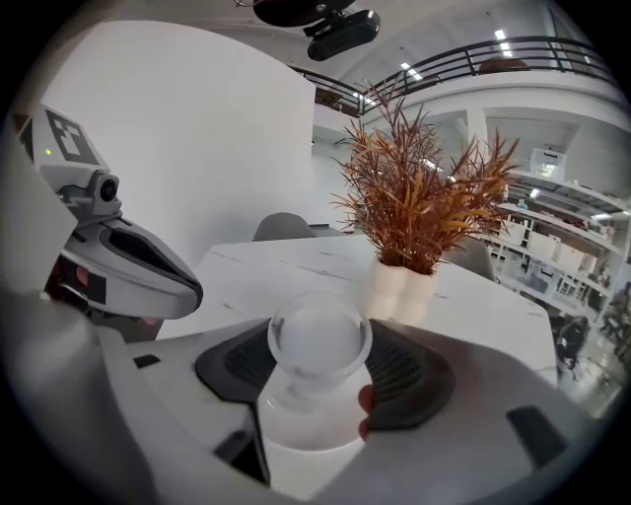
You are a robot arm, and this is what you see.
Question: Has the spot at pixel x=388, y=314 got more than 4 inches of space between it and the camera? Reply YES or NO.
Answer: YES.

Question: How far into the scene is the spot at pixel x=379, y=338, counting from the camera?
Answer: The spot at pixel x=379, y=338 sits 2.9 inches from the camera.

Question: How far does the camera sit from the white pot?
Answer: Along the camera's viewing axis, the white pot is 6.1 inches out.

